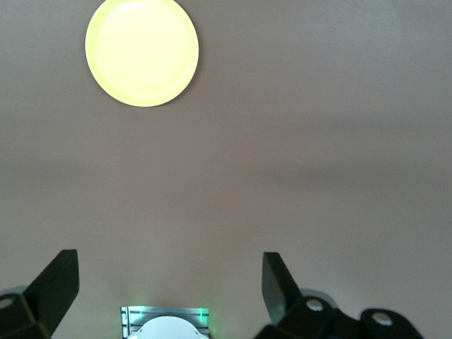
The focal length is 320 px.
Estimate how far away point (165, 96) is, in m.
0.544
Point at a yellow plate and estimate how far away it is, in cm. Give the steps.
Pixel: (142, 50)
Edges: (100, 6), (182, 88)
Apparent size = sqrt((182 - 100)**2 + (88 - 6)**2) = 116 px
Real size ~ 18.5 cm
Distance = focal length * real size / apparent size = 320 * 18.5 / 116 = 51.0 cm
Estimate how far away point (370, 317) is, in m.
0.097
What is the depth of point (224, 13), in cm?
50.9
